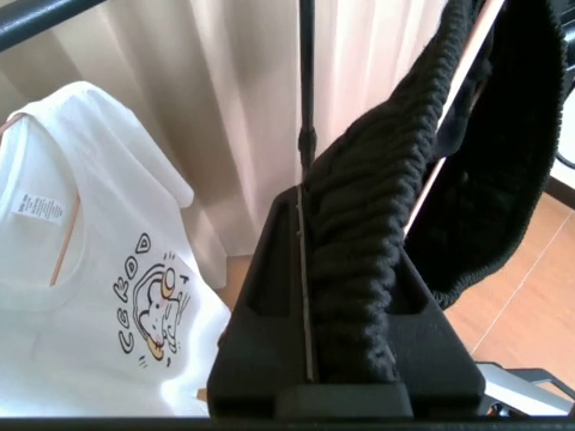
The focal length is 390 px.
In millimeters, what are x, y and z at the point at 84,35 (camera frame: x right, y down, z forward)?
(-295, -263, 573)

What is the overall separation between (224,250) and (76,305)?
0.94 metres

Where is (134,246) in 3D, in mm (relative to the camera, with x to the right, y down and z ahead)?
(-219, 43, 568)

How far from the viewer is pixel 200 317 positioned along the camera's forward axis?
86.5 centimetres

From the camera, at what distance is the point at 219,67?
76.8cm

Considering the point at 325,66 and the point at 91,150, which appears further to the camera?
the point at 325,66

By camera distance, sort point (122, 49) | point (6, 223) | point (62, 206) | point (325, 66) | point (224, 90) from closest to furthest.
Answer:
point (6, 223), point (62, 206), point (122, 49), point (224, 90), point (325, 66)

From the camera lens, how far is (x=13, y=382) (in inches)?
12.70

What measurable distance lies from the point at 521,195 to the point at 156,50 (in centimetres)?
64.4

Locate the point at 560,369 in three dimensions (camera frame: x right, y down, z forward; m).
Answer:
(0.880, 0.497, 1.248)

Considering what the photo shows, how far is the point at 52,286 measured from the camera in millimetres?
389

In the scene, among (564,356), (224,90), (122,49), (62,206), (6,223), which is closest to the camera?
(6,223)

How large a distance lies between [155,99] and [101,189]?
0.33m

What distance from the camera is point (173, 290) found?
71.0 centimetres

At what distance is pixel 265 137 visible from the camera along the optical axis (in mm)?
1063

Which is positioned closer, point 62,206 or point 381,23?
point 62,206

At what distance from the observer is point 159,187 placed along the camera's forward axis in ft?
2.18

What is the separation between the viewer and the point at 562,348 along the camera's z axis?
1.28 meters

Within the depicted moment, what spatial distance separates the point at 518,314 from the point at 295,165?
928mm

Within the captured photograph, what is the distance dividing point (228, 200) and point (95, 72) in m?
0.53

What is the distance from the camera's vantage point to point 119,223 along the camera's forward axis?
528 mm

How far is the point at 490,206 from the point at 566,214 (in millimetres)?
1644

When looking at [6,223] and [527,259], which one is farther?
[527,259]
